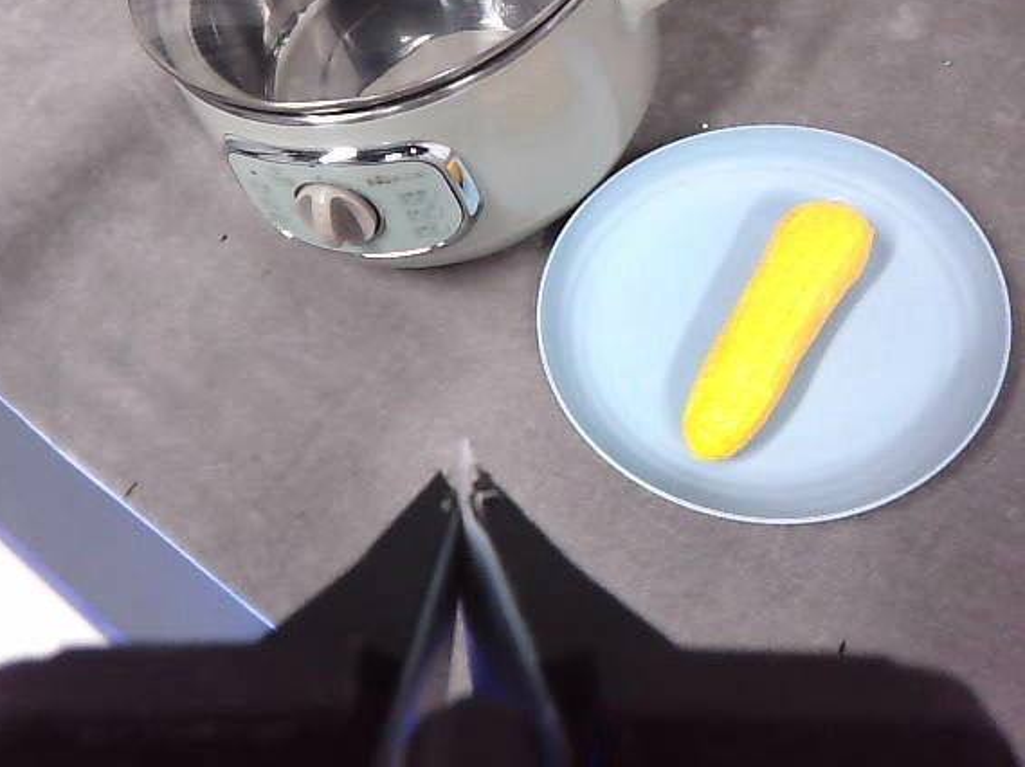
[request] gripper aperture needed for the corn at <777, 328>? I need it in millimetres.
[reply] about 35 millimetres
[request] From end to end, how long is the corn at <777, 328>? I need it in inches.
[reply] about 5.2 inches
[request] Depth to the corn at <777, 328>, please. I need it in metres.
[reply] about 0.345 metres
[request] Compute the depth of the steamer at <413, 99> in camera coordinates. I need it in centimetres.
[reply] about 32.7 centimetres
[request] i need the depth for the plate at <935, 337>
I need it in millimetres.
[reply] about 361 millimetres
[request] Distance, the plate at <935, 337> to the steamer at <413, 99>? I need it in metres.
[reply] about 0.250 metres
